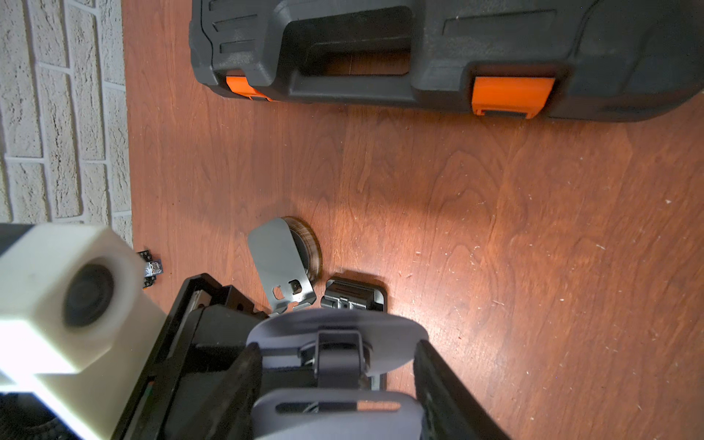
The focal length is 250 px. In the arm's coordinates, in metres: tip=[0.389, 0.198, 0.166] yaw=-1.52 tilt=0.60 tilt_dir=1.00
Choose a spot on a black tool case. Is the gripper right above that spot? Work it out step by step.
Black tool case: pixel (619, 52)
Spot straight below the gripper: (341, 357)
Error right in the picture ≈ 0.090 m
Error up in the picture ≈ 0.112 m
Picture right, in the arm's axes = (cos(yaw), sin(yaw)) = (cos(-1.52), sin(-1.52)) = (0.051, -0.999)
Picture up, in the arm's axes = (-sin(yaw), cos(yaw)) = (0.999, 0.051)
Move = error right × picture right + error up × picture up = 0.090 × (0.051, -0.999) + 0.112 × (0.999, 0.051) = (0.116, -0.084) m
New position = tip + move = (0.389, 0.198) + (0.116, -0.084) = (0.505, 0.114) m
Length of the move = √(0.116² + (-0.084)²) = 0.143 m
Lined up (within 0.02 m)? 0.143 ≥ 0.02, so no
